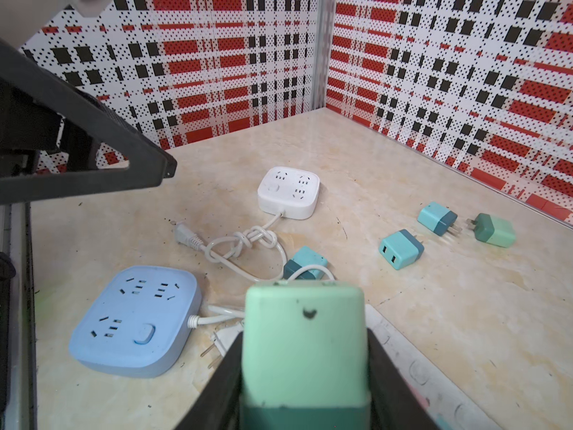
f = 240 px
[request] Work out which of pixel (452, 340) and pixel (543, 192) is closer to the camera.
A) pixel (452, 340)
B) pixel (543, 192)
[reply] A)
[request] Which has more distance from the camera: pixel (537, 275) or pixel (198, 72)?
A) pixel (537, 275)
B) pixel (198, 72)
[reply] B)
[request] Work out which of pixel (304, 193) and pixel (448, 321) is closer to the camera.
A) pixel (304, 193)
B) pixel (448, 321)
[reply] B)
[request] Looking at this photo, what's the depth of pixel (313, 34)?
A) 39.4 centimetres
B) 67.5 centimetres
[reply] B)
[request] What's the 3D distance pixel (313, 34) to pixel (448, 321)?
A) 15.7 centimetres
B) 158.1 centimetres
C) 73.2 centimetres
D) 33.9 centimetres
[reply] C)
[request] Any idea how far pixel (543, 192) is from pixel (304, 193)?
A) 49.3 centimetres
B) 35.1 centimetres
[reply] A)
